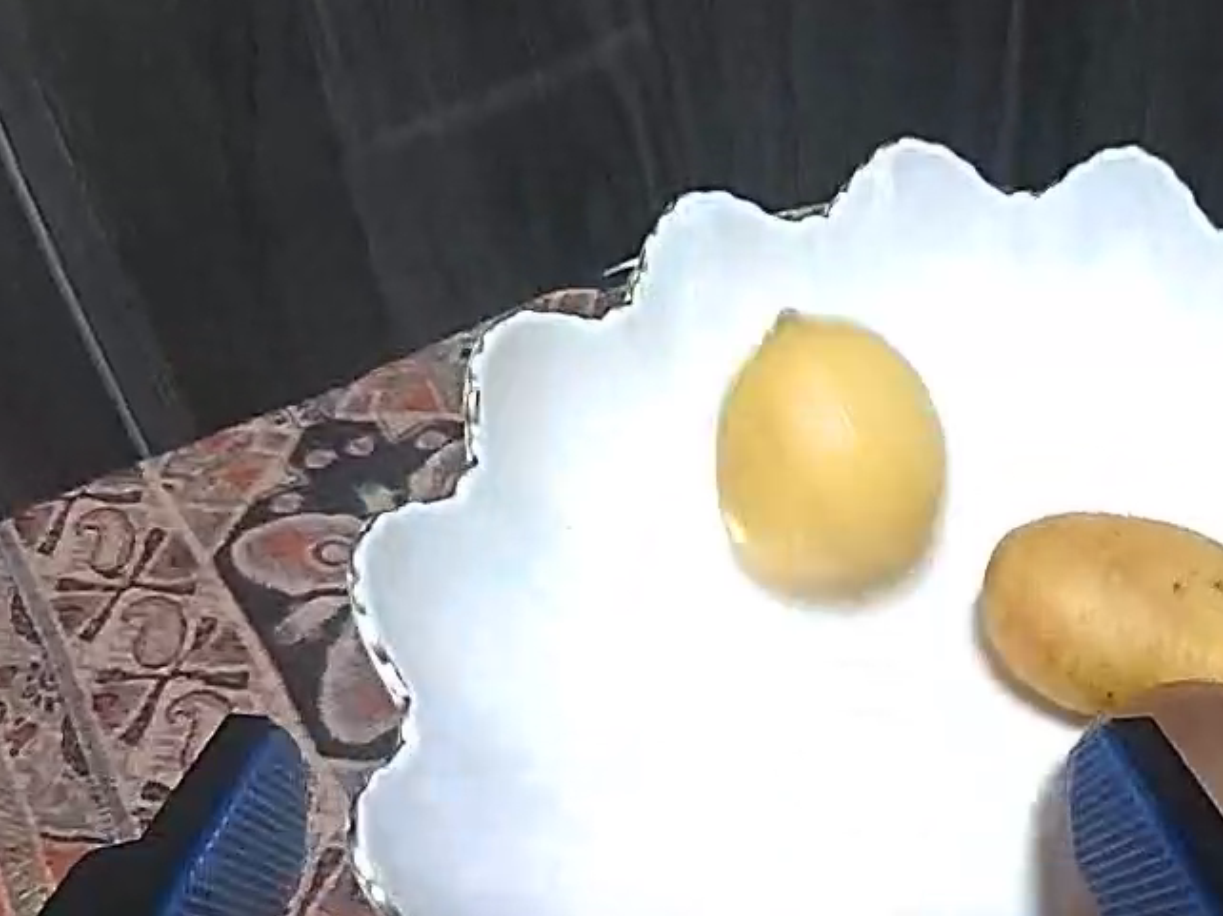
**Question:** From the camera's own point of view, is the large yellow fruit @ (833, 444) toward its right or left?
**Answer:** right

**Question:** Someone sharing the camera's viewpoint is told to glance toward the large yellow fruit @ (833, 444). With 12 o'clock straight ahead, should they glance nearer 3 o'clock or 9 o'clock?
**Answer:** 3 o'clock

